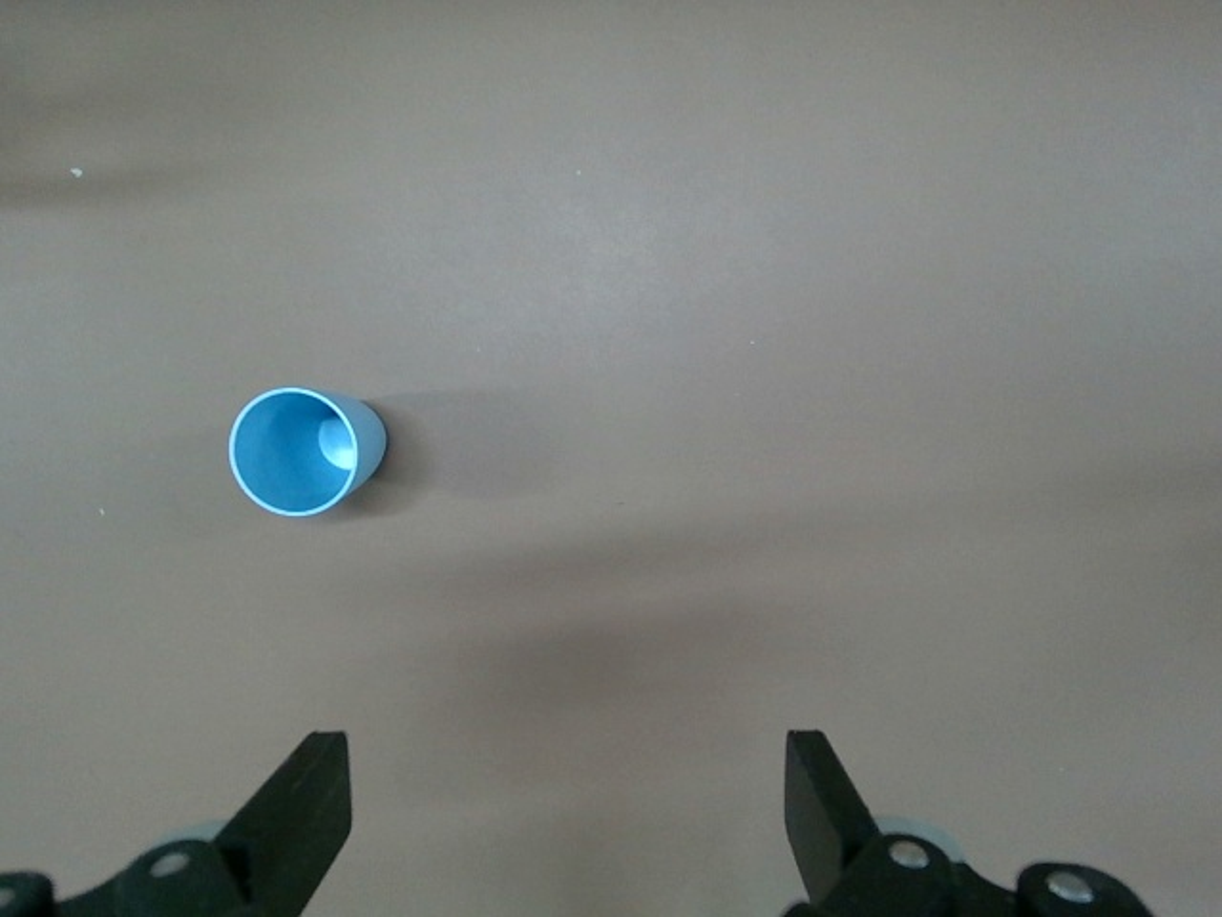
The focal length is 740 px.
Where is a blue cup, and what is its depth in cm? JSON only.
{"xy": [308, 447], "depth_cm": 54.4}
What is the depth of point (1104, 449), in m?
0.574
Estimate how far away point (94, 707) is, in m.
0.586
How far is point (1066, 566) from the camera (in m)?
0.587
